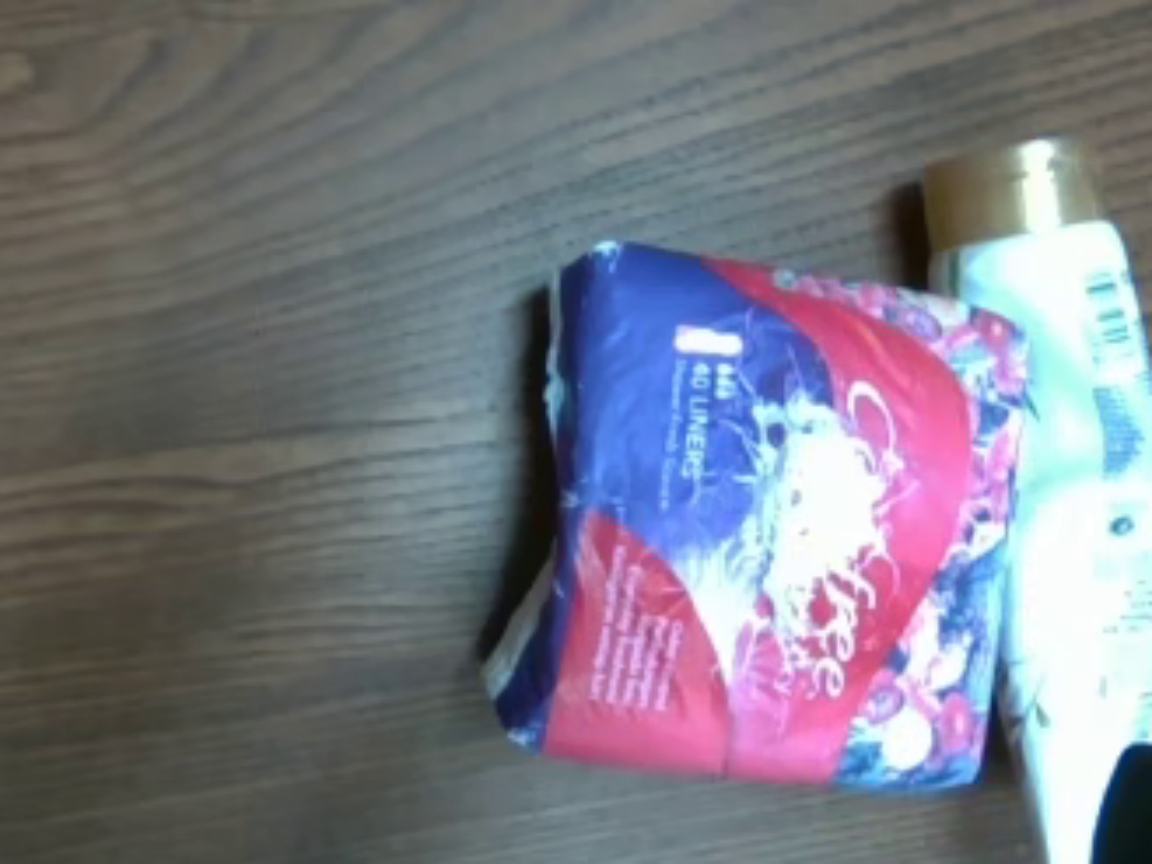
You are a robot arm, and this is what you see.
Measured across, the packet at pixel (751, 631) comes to 11.5 cm.
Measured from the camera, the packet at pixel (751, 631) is 27.9 cm away.
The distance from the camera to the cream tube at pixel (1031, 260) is 31.0 cm.
